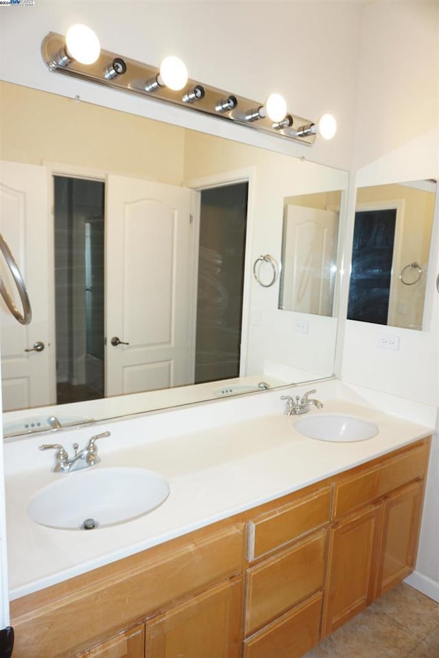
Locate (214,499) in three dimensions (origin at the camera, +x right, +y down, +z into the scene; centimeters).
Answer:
(-2, 51, 137)

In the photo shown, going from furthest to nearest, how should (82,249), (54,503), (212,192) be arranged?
(212,192) > (82,249) > (54,503)

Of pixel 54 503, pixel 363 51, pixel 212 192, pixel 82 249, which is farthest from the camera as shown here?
pixel 363 51

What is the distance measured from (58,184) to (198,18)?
84cm

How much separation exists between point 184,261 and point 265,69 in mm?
897

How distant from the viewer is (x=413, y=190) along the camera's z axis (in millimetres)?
2166

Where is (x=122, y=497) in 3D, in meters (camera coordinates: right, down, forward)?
(-0.32, 0.55, 1.48)

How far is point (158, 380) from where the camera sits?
6.08ft

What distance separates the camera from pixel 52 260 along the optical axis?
61.1 inches

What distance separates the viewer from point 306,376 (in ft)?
7.88

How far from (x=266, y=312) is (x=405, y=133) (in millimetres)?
1085

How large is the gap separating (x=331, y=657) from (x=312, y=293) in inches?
64.2

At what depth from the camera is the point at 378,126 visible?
2.28 m

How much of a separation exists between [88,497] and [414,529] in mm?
1601

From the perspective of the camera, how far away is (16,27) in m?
1.32

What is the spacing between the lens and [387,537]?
1996mm

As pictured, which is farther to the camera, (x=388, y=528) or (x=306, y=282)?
(x=306, y=282)

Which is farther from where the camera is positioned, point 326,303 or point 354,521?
point 326,303

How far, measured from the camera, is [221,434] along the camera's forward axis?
1.89 m

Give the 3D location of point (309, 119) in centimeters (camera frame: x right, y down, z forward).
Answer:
(42, -99, 215)

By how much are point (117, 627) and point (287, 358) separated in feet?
4.74

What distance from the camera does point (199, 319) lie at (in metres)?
1.98

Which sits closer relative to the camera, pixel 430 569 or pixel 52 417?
pixel 52 417
